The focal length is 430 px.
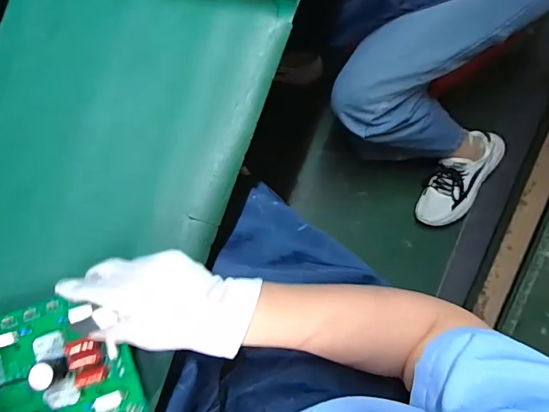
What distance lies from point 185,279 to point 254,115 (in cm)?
18.8

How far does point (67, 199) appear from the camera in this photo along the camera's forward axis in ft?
1.36

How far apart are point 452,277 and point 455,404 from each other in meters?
0.94

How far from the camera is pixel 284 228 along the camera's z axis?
1.741ft

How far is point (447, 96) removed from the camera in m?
1.22

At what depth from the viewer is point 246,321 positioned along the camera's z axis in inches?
13.39

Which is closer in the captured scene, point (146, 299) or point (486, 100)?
point (146, 299)

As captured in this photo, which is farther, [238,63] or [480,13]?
[480,13]

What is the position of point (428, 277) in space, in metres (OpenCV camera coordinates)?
(0.378, 0.187, 1.154)

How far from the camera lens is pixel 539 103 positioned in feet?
3.92

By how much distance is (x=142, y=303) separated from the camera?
335mm

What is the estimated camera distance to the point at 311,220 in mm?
1155

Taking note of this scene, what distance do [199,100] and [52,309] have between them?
0.25 meters

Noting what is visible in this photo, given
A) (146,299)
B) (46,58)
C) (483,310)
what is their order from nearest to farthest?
(146,299), (46,58), (483,310)

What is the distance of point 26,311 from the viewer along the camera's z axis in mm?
360

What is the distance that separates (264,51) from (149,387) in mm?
350

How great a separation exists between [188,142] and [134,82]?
0.08m

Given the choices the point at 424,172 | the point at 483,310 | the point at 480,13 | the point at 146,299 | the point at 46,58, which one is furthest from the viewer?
the point at 424,172

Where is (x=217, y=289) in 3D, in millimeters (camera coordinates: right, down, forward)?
(-48, 69, 347)

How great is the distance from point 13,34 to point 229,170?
0.27 meters

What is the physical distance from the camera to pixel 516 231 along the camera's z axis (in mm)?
1054

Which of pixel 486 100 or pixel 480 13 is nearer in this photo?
pixel 480 13

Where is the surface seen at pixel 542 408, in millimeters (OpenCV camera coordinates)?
(136, 106, 240)
